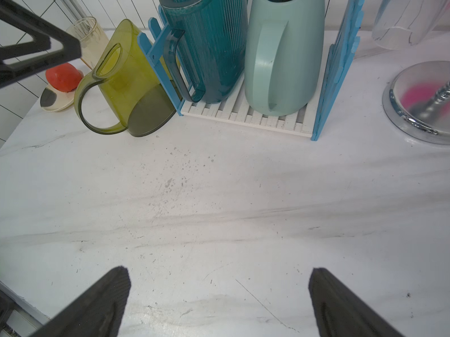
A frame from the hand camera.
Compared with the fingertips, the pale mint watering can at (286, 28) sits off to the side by 0.077 m to the right.
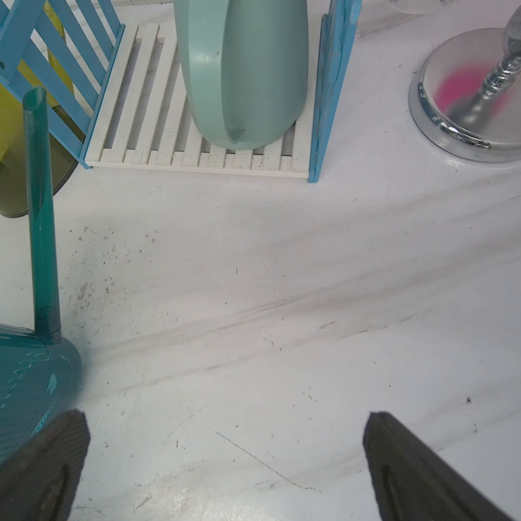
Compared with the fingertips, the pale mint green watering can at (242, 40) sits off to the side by 0.007 m to the right.
